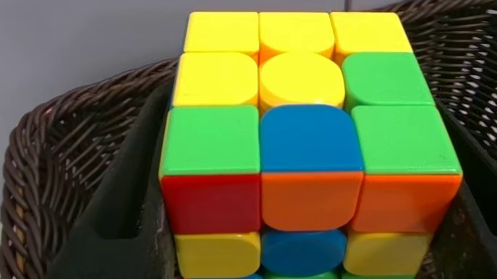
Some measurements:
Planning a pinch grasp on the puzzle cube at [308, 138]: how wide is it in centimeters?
1.9

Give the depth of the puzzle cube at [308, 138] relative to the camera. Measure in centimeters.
9.4

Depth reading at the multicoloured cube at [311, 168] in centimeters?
8.9

